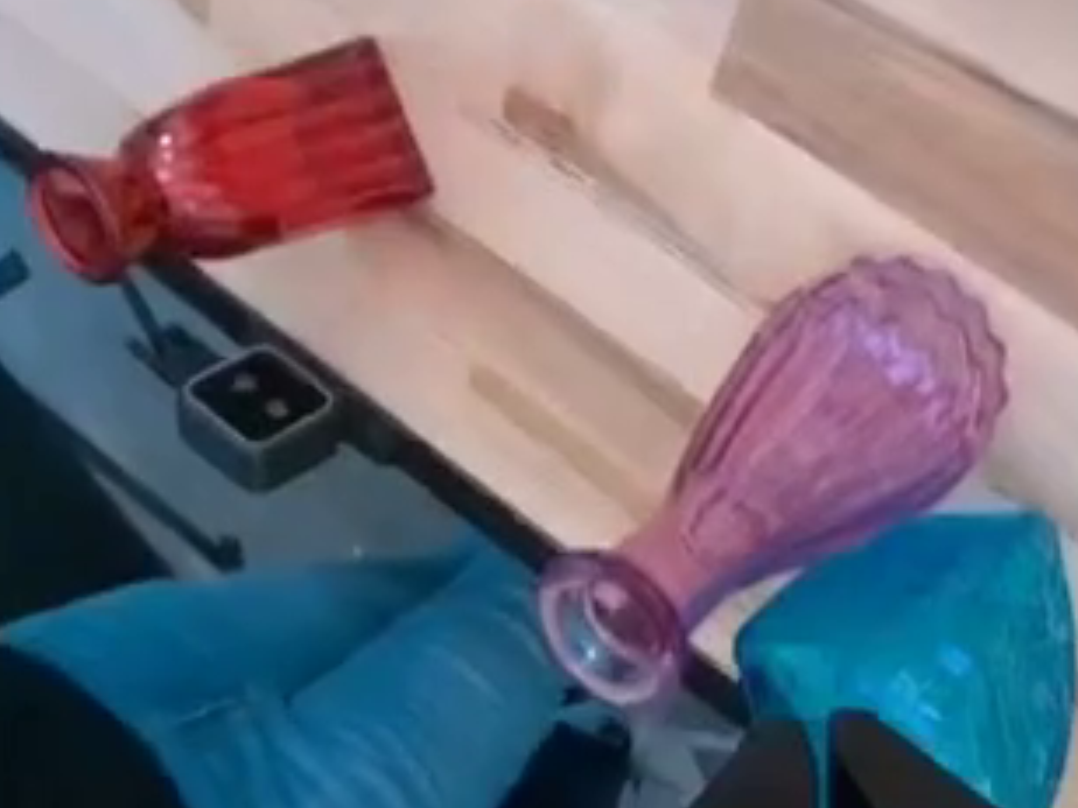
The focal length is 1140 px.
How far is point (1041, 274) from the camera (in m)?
0.291
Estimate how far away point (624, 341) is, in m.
0.373
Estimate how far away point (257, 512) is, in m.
2.105
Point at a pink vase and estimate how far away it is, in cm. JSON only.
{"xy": [841, 431], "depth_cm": 27.5}
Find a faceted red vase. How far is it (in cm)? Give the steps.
Position in the image: (274, 159)
Edge pixels: (39, 227), (404, 116)
Size in the image = sqrt((404 - 39)^2 + (227 - 116)^2) = 382 px
Physical size: about 11.7 cm
Depth = focal length * physical size / size in the image = 1140 * 11.7 / 382 = 34.9 cm
